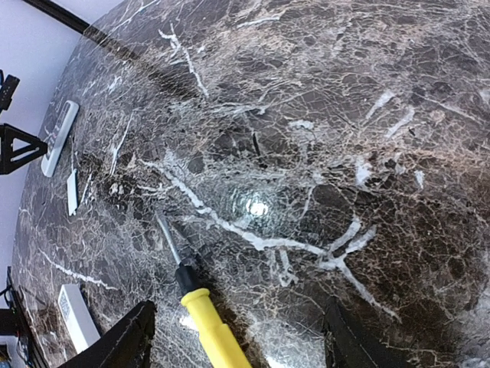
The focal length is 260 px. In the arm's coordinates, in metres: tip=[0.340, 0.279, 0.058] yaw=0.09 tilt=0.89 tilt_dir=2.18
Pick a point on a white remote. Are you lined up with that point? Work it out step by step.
White remote: pixel (58, 130)
Where the gripper would land, going straight down: (284, 301)
Offset right in the image ≈ -0.367 m
Offset up in the image ≈ 0.212 m
Image right, in the arm's axes = (cos(yaw), sin(yaw)) = (cos(0.09), sin(0.09)) = (0.996, 0.090)
Image up, in the arm's axes = (-sin(yaw), cos(yaw)) = (-0.090, 0.996)
Move = offset right × image right + offset up × image up = -0.367 × (0.996, 0.090) + 0.212 × (-0.090, 0.996) = (-0.385, 0.178) m
New position = tip + move = (0.340, 0.279) + (-0.385, 0.178) = (-0.045, 0.457) m
Distance to move = √((-0.385)² + 0.178²) = 0.424 m
Lined up (within 0.02 m)? 0.424 ≥ 0.02, so no
